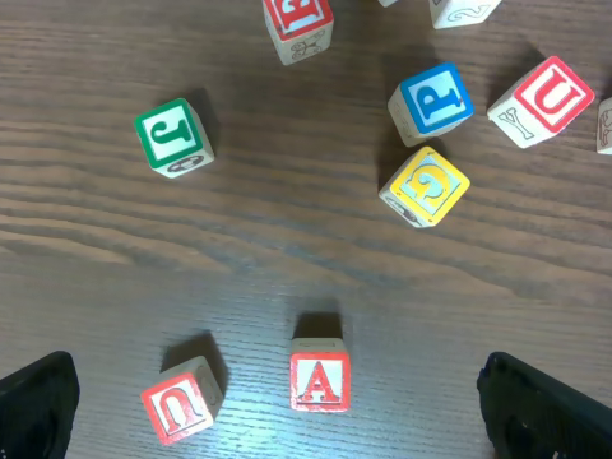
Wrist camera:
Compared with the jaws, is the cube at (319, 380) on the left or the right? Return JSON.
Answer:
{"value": "right"}
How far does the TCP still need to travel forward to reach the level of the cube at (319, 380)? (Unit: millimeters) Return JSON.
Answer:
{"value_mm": 82}
